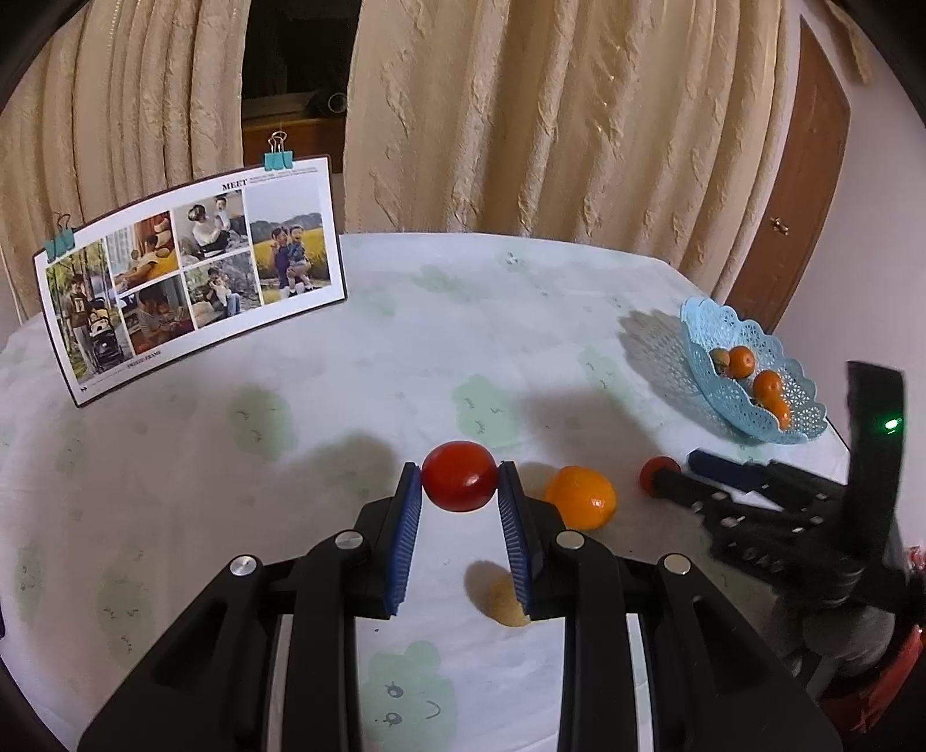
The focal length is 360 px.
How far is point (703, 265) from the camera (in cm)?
83.3
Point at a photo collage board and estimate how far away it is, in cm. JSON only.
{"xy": [204, 262], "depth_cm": 22.5}
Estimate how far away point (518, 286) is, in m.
0.391
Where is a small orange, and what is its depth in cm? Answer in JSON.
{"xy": [583, 497], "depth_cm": 17.4}
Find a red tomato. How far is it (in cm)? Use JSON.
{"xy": [458, 471], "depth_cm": 11.8}
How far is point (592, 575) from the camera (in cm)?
6.2
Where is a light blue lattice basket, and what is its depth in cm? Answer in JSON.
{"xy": [709, 324], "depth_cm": 35.0}
